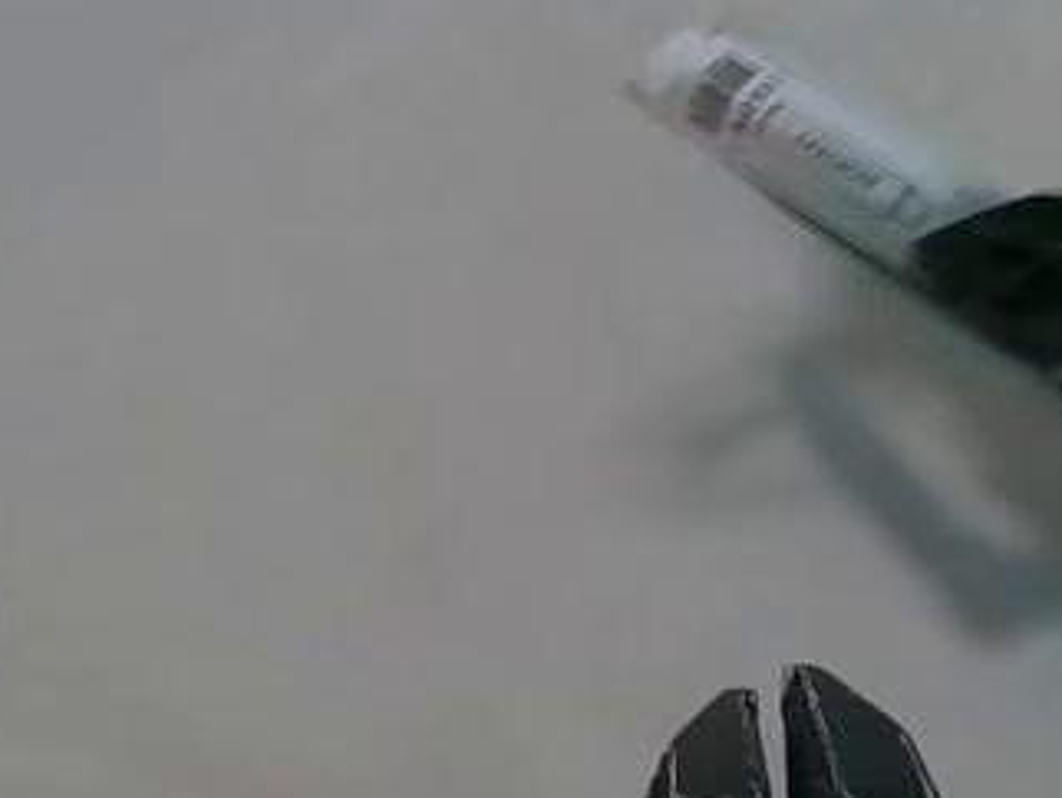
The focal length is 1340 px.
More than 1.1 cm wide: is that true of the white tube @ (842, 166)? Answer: Yes.
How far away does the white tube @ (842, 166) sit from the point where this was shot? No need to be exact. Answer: 28 cm.
